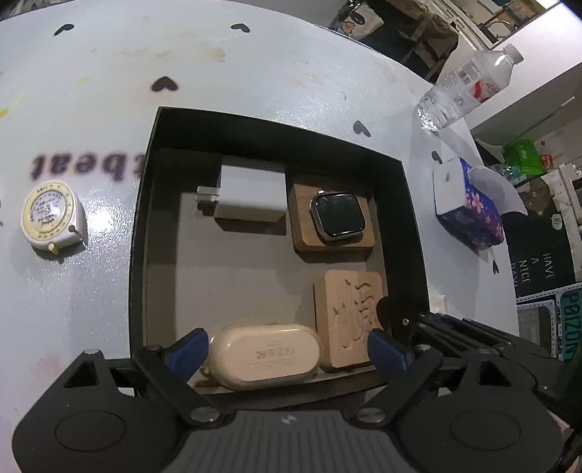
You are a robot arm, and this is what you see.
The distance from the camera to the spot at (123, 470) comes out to 32 mm.
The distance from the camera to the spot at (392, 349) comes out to 104 mm.
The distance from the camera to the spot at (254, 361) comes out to 151 mm.
